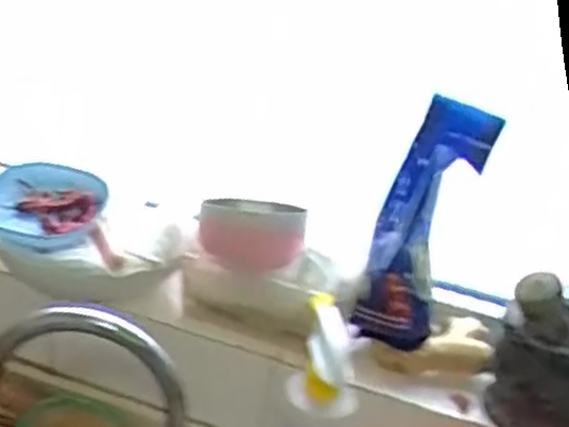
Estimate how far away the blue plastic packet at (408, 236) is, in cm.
79.1
